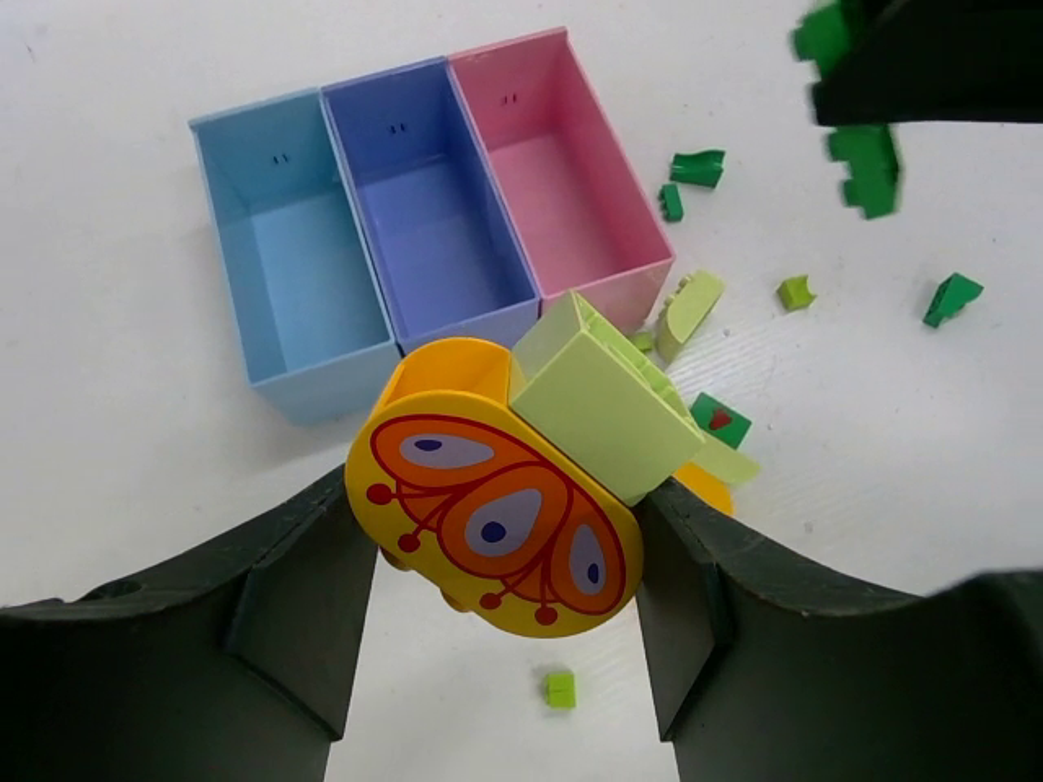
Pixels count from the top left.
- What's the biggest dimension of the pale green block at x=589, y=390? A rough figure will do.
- Roughly 4 cm at its longest.
